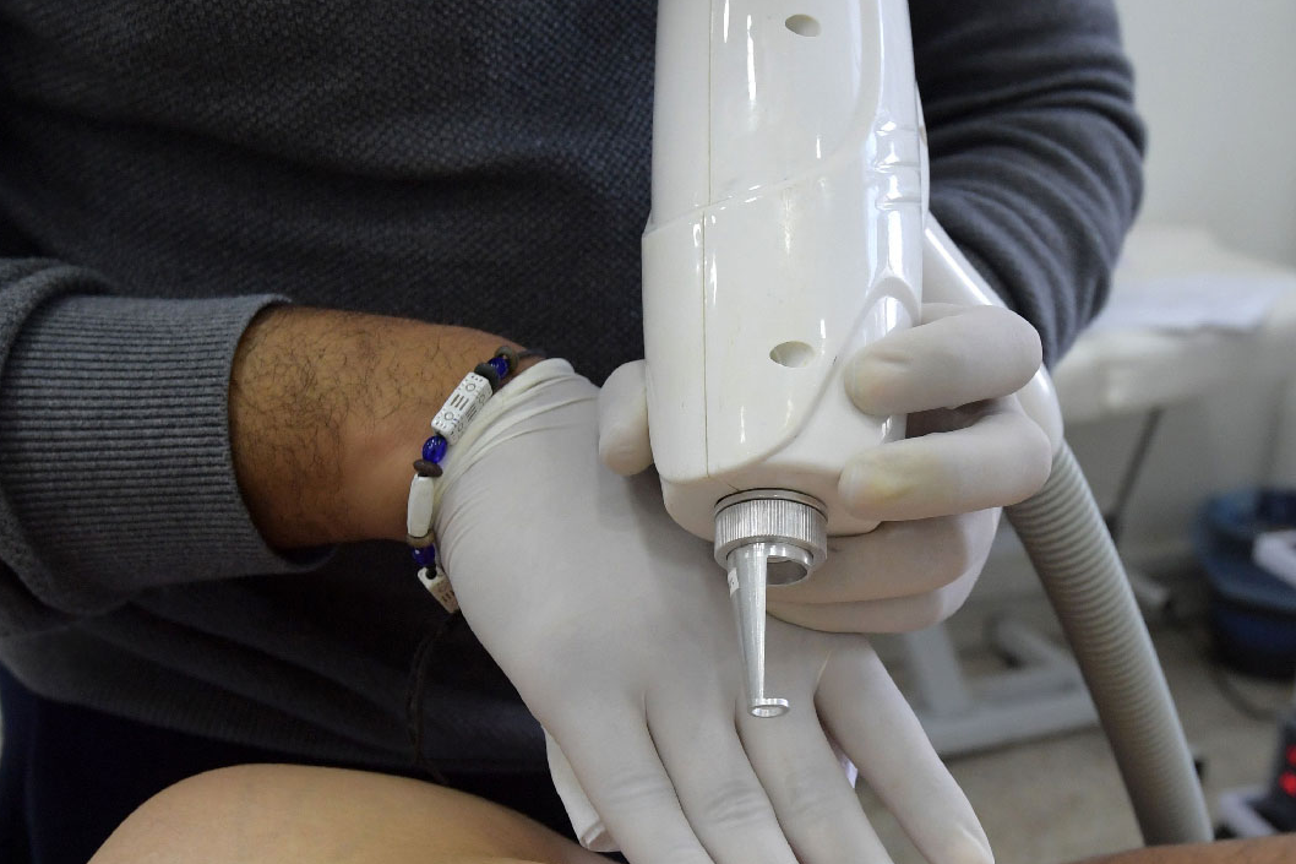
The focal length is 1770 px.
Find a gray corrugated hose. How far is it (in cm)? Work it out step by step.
Position in the image: (1088, 594)
Edge pixels: (934, 217), (1190, 840)
Size in pixels = √((1190 - 934)² + (840 - 217)²) = 674 px
Physical size ≈ 24.8 cm
Depth = focal length × physical size / size in pixels = 1770 × 24.8 / 674 = 65.1 cm
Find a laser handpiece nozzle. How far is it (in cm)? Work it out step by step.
Position in the image: (762, 564)
Edge pixels: (751, 715), (772, 490)
Size in pixels = √((772 - 751)² + (715 - 490)²) = 226 px
Physical size ≈ 6.2 cm
Depth = focal length × physical size / size in pixels = 1770 × 6.2 / 226 = 48.6 cm
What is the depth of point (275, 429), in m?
0.566
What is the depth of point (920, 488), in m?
0.496
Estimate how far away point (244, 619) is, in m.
0.658
